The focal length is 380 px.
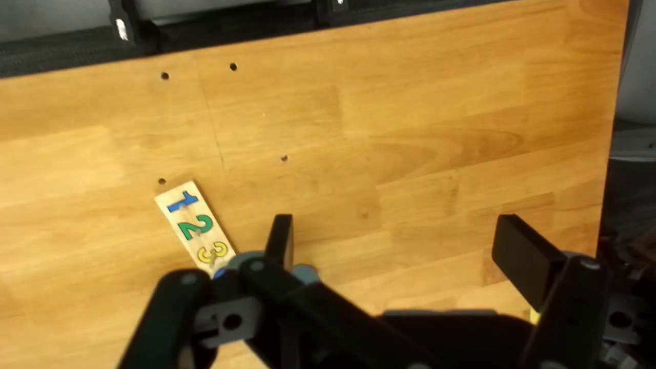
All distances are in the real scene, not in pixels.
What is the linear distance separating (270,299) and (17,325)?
0.608 metres

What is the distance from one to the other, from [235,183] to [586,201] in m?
0.580

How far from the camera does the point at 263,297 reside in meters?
0.101

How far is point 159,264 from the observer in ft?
1.720

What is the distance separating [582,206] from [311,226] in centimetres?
46.6

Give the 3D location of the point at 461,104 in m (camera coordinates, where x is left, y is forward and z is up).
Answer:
(-0.189, 0.540, 0.118)

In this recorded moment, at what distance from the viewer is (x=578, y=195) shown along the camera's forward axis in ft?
2.074

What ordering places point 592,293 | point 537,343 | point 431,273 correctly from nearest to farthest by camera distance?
point 537,343, point 592,293, point 431,273

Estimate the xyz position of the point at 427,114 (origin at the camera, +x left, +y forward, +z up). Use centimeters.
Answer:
(-13.9, 53.5, 10.3)

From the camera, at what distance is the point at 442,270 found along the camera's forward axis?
2.033 feet

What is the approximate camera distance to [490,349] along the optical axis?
0.083 meters

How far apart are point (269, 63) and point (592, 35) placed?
46.7 centimetres

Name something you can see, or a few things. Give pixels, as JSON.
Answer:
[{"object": "blue cup", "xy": [306, 273]}]

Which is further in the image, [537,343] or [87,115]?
[87,115]

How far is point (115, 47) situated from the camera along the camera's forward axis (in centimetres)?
43.7

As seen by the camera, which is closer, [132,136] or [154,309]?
[154,309]

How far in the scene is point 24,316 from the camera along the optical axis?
513 millimetres

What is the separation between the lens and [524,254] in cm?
13.9
